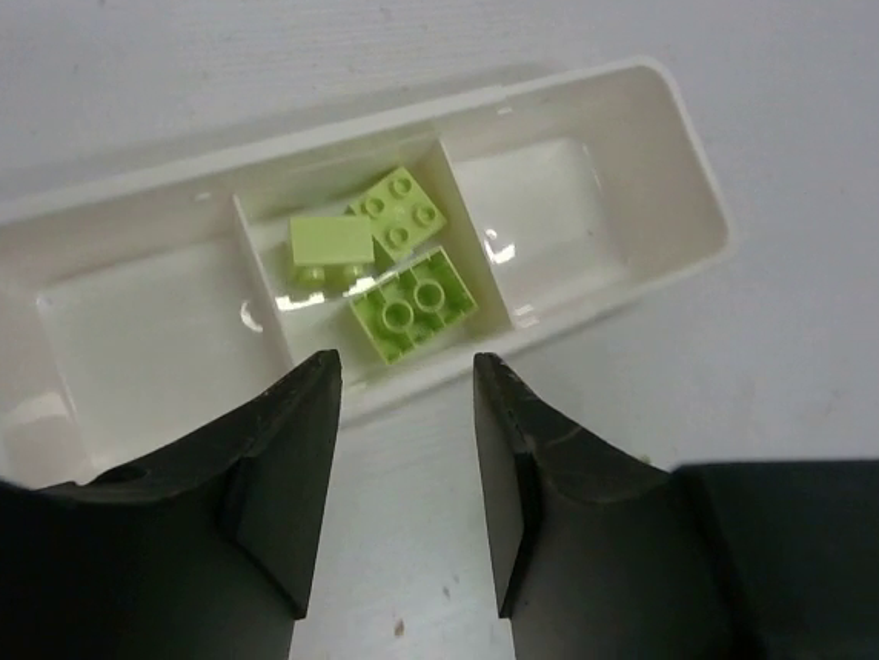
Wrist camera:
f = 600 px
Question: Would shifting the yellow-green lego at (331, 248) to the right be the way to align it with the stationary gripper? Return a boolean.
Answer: true

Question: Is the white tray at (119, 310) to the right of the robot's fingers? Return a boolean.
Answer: false

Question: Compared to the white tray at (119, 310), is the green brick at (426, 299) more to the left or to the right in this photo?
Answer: right

